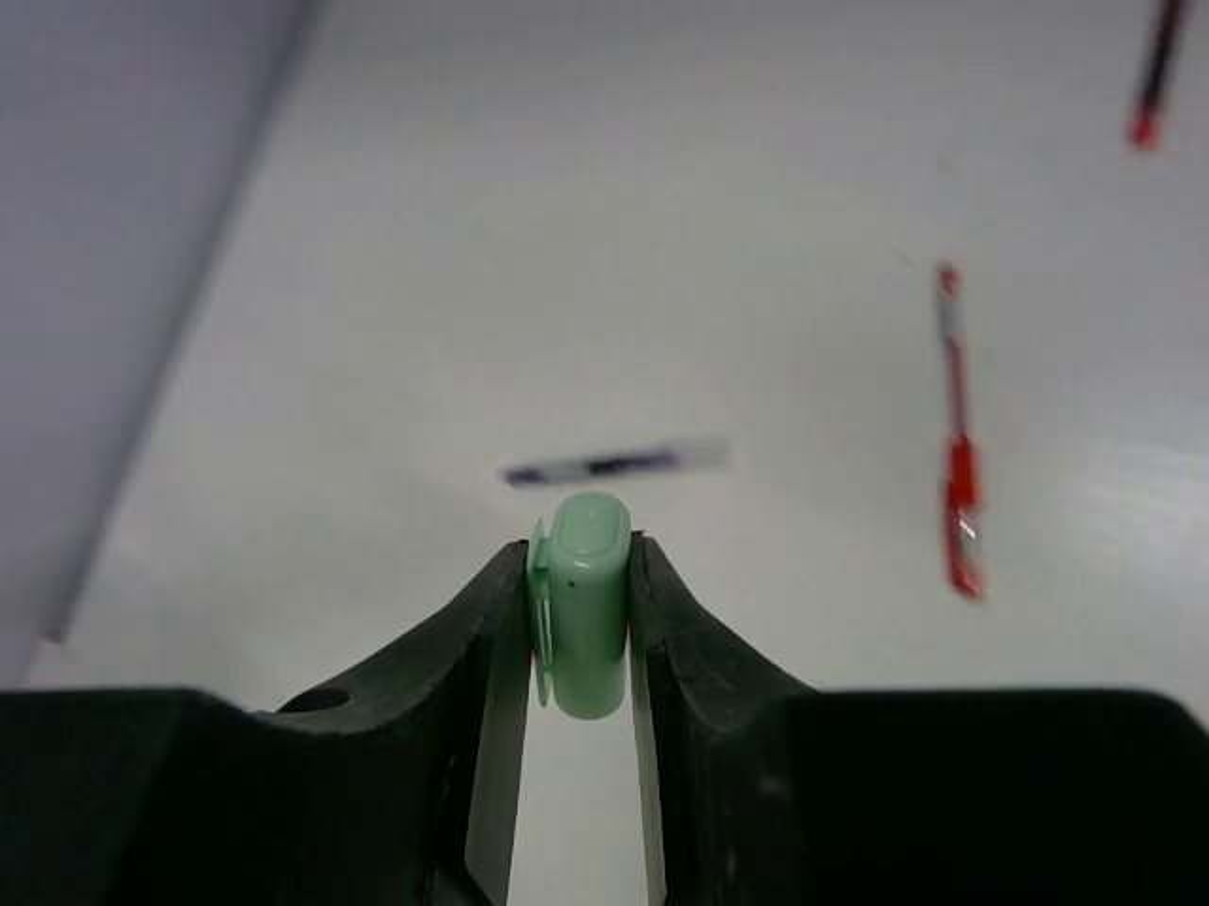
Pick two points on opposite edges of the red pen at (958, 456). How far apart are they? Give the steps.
True span ~ 14.8 cm
Endpoints: (949, 264), (965, 592)
Span in pixels = sqrt((965 - 949)**2 + (592 - 264)**2) = 328 px
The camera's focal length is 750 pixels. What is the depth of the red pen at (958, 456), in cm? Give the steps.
Depth = focal length * true span / span in pixels = 750 * 14.8 / 328 = 33.8 cm
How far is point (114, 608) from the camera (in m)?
0.620
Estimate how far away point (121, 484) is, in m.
0.664
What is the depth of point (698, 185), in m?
0.422
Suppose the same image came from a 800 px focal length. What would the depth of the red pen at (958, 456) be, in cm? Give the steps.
Depth = focal length * true span / span in pixels = 800 * 14.8 / 328 = 36.1 cm
